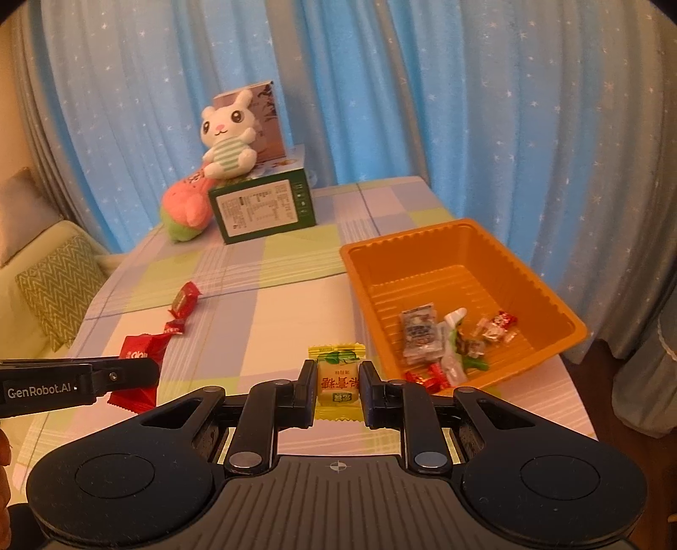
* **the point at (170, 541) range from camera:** 33 millimetres
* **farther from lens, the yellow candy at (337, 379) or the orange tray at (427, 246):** the orange tray
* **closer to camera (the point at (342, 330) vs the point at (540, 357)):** the point at (540, 357)
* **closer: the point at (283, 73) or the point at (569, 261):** the point at (283, 73)
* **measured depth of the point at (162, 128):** 851 millimetres
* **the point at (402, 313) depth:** 395 millimetres
